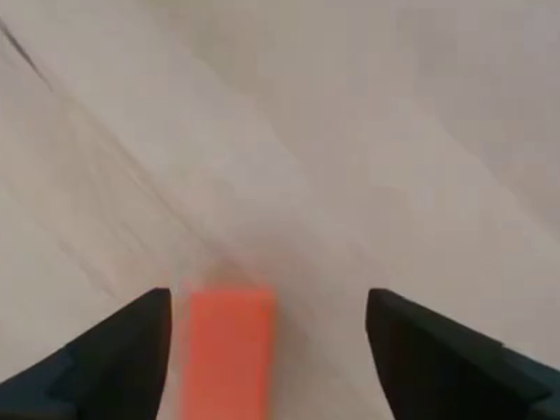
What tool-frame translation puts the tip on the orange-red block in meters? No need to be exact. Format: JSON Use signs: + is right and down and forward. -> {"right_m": -0.01, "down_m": 0.03, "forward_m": 0.02}
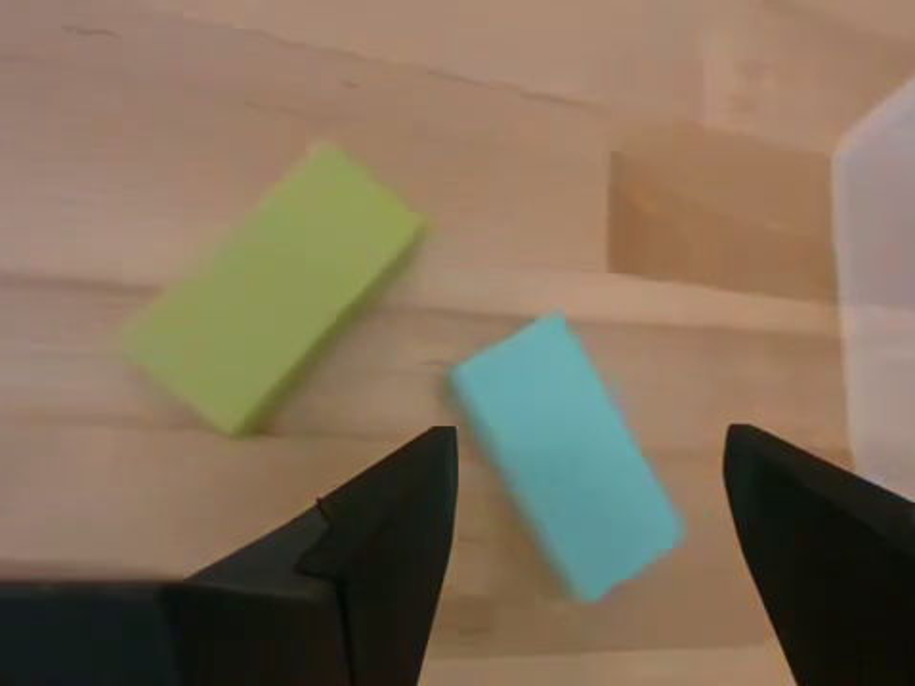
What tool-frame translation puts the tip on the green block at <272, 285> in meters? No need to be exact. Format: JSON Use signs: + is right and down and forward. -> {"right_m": -0.06, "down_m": -0.02, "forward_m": 0.03}
